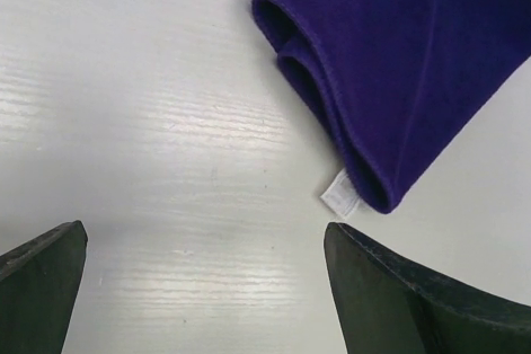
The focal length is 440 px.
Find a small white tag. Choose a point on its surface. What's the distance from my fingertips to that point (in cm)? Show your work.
Where the fingertips would meet: pixel (204, 232), depth ~ 14.9 cm
Small white tag: pixel (337, 195), depth ~ 26.4 cm
Ahead = object depth - fingertip depth = 26.4 - 14.9 = 11.5 cm
Right of the fingertips ~ 7.5 cm
Down from the fingertips ~ -1.0 cm
Straight-line distance = sqrt(ahead**2 + right**2 + down**2) = sqrt(11.5**2 + 7.5**2 + (-1.0)**2) = 13.8 cm
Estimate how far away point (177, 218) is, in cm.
22.2
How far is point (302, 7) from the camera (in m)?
0.226
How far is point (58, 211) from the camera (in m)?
0.198
